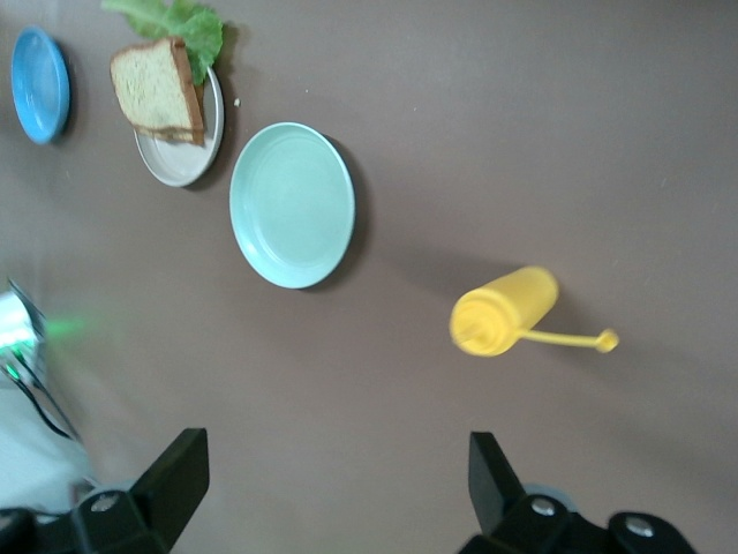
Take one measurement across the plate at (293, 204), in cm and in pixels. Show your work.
Real size ≈ 19.7 cm
Opposite edges: (292, 122), (292, 287)
Size in pixels = 287 - 122 = 165 px
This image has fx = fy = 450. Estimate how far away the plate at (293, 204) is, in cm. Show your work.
Depth = focal length * real size / size in pixels = 450 * 19.7 / 165 = 53.7 cm
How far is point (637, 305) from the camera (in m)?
0.377
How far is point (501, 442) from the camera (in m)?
0.463
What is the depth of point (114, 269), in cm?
82.6
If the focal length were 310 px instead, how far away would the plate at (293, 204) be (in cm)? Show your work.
Depth = focal length * real size / size in pixels = 310 * 19.7 / 165 = 37.0 cm
